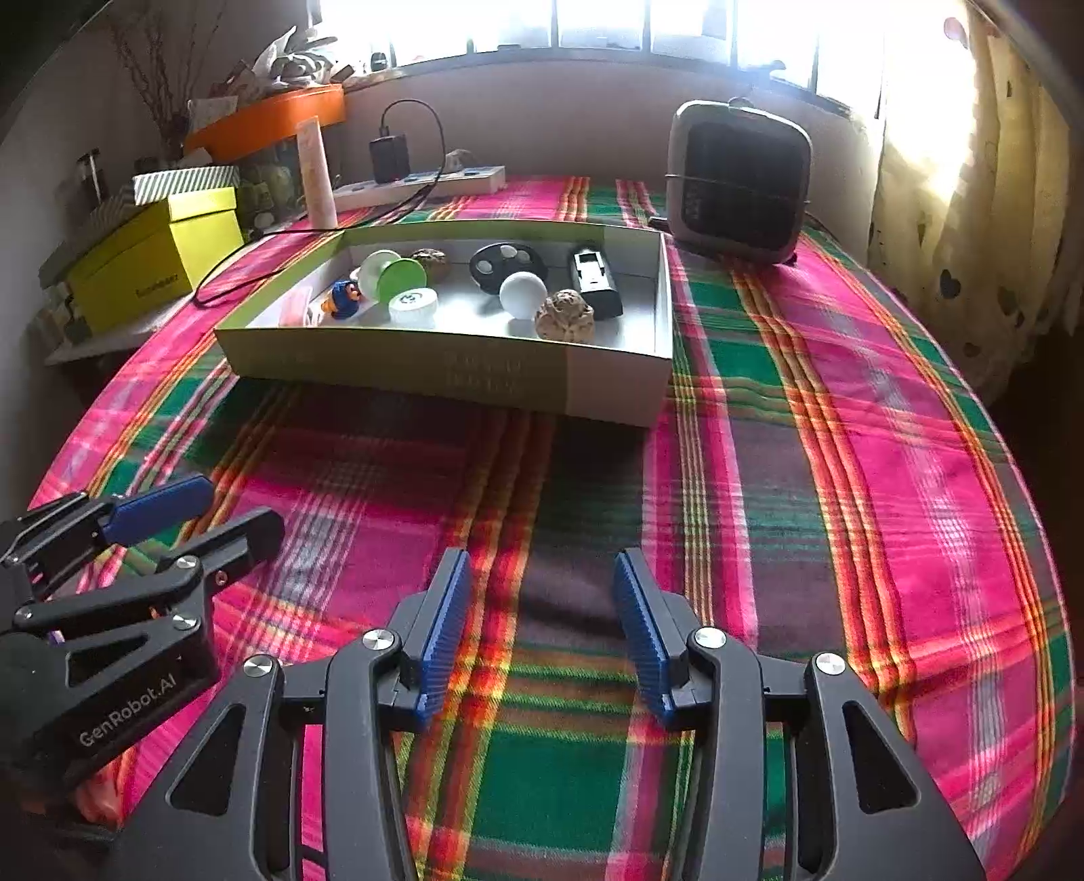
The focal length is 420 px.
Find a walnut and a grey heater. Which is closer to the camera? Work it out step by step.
Walnut: pixel (564, 314), depth: about 18.1 cm
Grey heater: pixel (739, 183), depth: about 24.3 cm
Compare the depths: 18.1 < 24.3
Answer: walnut
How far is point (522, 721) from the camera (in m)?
0.096
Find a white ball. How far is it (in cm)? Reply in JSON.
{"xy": [522, 293], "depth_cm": 20.7}
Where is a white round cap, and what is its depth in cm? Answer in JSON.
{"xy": [412, 307], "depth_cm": 19.8}
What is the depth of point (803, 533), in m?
0.130
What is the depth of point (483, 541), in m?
0.135
